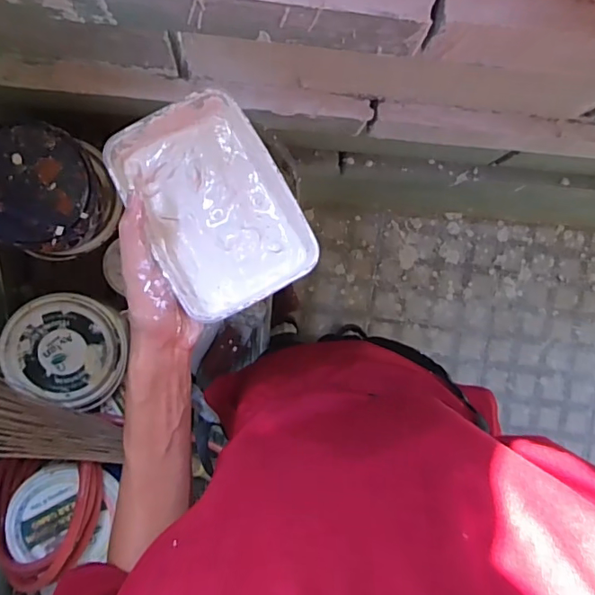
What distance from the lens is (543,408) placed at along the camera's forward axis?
63.92 inches

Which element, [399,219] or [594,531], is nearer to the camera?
[594,531]

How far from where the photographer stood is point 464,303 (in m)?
1.607

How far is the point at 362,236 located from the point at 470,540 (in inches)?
53.74

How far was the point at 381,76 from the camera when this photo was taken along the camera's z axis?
742mm

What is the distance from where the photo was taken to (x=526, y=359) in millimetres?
1630

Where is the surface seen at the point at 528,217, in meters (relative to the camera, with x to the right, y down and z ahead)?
(0.739, -0.257, 1.620)

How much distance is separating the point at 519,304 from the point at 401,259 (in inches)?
16.55

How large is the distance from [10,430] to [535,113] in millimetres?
886

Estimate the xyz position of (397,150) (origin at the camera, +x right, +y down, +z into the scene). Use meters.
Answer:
(0.208, -0.304, 1.052)

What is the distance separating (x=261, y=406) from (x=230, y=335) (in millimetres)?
469

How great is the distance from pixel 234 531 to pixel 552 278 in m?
1.619

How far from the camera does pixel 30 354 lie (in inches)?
30.38

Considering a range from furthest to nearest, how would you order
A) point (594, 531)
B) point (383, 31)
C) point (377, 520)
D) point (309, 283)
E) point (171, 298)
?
point (309, 283) → point (383, 31) → point (171, 298) → point (377, 520) → point (594, 531)

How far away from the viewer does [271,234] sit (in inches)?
16.46

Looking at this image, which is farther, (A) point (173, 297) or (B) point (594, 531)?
(A) point (173, 297)

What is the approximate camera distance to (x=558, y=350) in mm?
1640

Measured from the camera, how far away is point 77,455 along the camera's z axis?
2.348 feet

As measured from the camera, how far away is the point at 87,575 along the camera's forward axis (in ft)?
1.301

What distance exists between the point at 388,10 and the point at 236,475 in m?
0.446

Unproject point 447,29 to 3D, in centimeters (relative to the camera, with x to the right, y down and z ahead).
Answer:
(14.9, -26.7, 50.6)

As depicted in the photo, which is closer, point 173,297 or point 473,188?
point 173,297

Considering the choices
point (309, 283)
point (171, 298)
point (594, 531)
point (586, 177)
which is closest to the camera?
point (594, 531)
